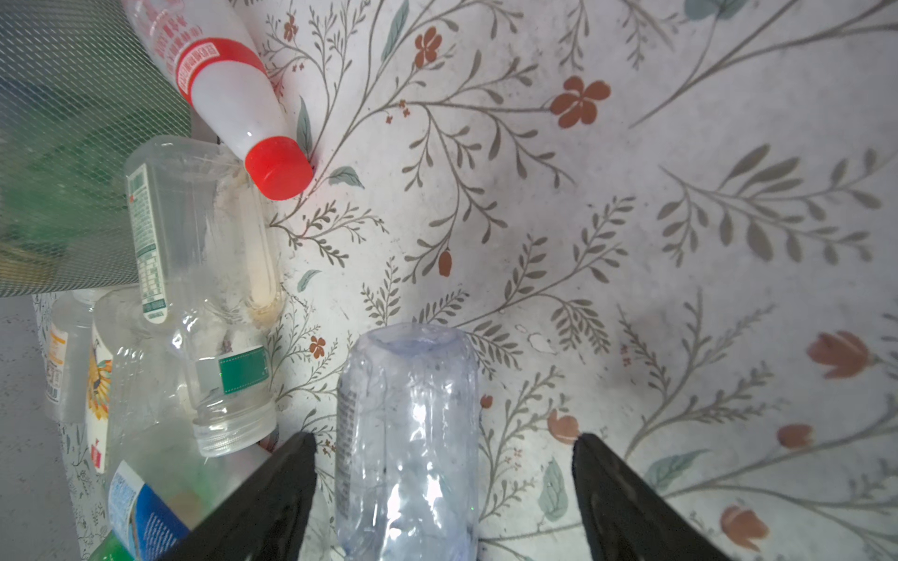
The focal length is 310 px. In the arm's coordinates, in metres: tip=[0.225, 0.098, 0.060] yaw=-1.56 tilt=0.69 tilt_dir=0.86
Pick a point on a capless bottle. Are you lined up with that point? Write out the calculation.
Capless bottle: at (204, 292)
Going straight down, the gripper lands at: (501, 395)
Error right in the picture ≈ -0.148 m
Error up in the picture ≈ 0.040 m
Picture right, in the arm's axes = (cos(yaw), sin(yaw)) = (cos(-1.56), sin(-1.56)) = (0.011, -1.000)
Picture up, in the arm's axes = (-sin(yaw), cos(yaw)) = (1.000, 0.011)
Move = error right × picture right + error up × picture up = -0.148 × (0.011, -1.000) + 0.040 × (1.000, 0.011) = (0.038, 0.148) m
Target = tip + move = (0.225, 0.098) + (0.038, 0.148) = (0.263, 0.246) m
Length of the move = √(0.038² + 0.148²) = 0.153 m
Lined up (within 0.02 m)? 0.153 ≥ 0.02, so no
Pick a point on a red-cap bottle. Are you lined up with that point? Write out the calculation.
Red-cap bottle: at (228, 92)
Going straight down, the gripper lands at: (501, 395)
Error right in the picture ≈ -0.137 m
Error up in the picture ≈ 0.138 m
Picture right, in the arm's axes = (cos(yaw), sin(yaw)) = (cos(-1.56), sin(-1.56)) = (0.011, -1.000)
Picture up, in the arm's axes = (-sin(yaw), cos(yaw)) = (1.000, 0.011)
Move = error right × picture right + error up × picture up = -0.137 × (0.011, -1.000) + 0.138 × (1.000, 0.011) = (0.136, 0.139) m
Target = tip + move = (0.225, 0.098) + (0.136, 0.139) = (0.361, 0.237) m
Length of the move = √(0.136² + 0.139²) = 0.194 m
Lined up (within 0.02 m)? 0.194 ≥ 0.02, so no
